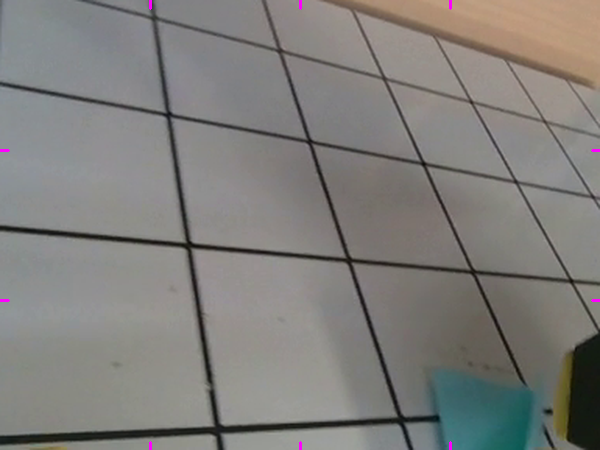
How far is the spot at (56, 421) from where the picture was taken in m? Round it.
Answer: 0.23
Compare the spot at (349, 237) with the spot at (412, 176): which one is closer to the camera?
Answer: spot at (349, 237)
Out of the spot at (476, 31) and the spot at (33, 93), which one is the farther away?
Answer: spot at (476, 31)
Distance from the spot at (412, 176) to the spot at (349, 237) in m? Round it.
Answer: 0.10
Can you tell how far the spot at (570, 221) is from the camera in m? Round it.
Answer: 0.52
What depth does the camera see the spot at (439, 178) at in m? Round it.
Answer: 0.47
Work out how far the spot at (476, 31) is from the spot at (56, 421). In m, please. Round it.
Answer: 0.61
